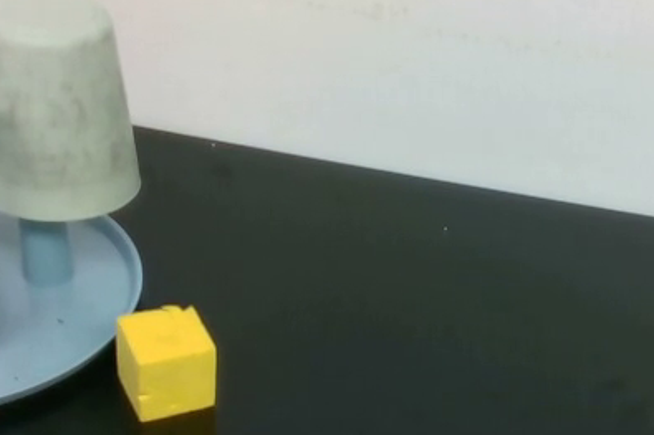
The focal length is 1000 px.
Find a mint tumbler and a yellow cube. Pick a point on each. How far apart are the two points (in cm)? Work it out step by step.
Mint tumbler: pixel (50, 105), depth ≈ 35.0 cm
Yellow cube: pixel (166, 364), depth ≈ 36.2 cm
Offset in the image plane ≈ 9.8 cm
Depth offset = 36.2 − 35.0 = 1.2 cm
Straight-line distance = √(offset in the image plane² + depth offset²) = √(9.8² + 1.2²) = 9.9 cm
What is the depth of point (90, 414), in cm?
37.0
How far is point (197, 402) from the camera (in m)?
0.380
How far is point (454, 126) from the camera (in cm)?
53.1
